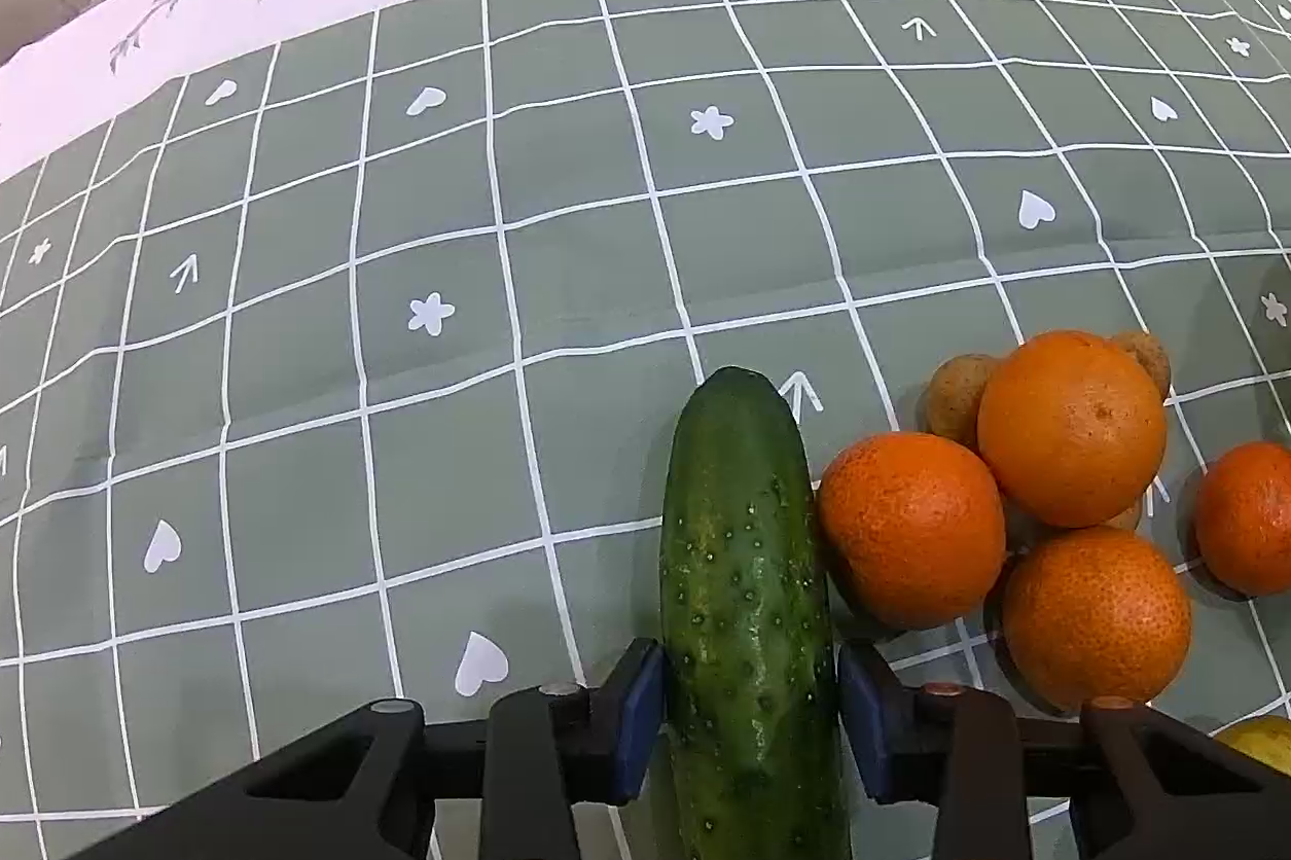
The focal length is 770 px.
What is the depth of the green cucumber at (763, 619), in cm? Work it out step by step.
Physical size ≈ 3.4 cm
Edge pixels: (659, 628), (830, 614)
Apparent size = sqrt((830 - 659)^2 + (628 - 614)^2) = 172 px
Distance from the camera = focal length * physical size / apparent size = 770 * 3.4 / 172 = 15.2 cm
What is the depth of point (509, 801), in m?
0.074
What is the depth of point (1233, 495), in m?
0.177
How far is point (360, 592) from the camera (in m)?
0.176
